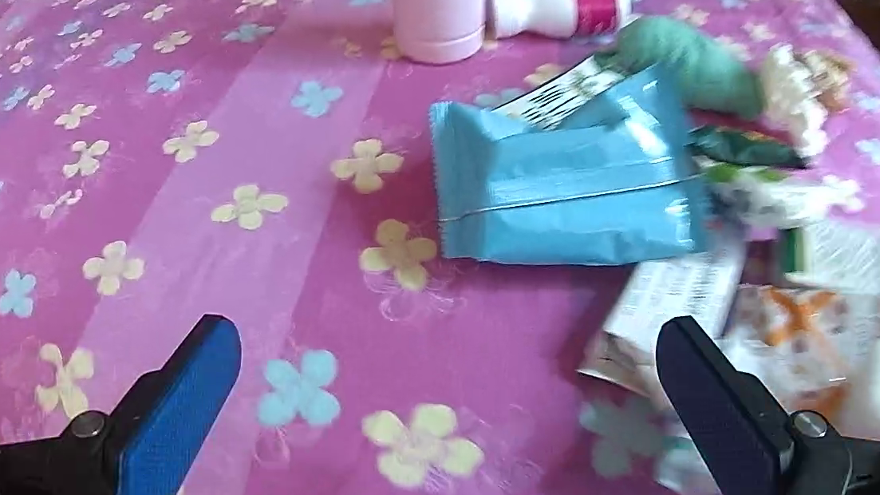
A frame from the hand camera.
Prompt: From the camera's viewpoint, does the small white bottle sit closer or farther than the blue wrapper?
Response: farther

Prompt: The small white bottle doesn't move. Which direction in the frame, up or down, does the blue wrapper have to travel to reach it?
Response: up

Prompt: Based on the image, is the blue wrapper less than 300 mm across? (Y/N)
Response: Y

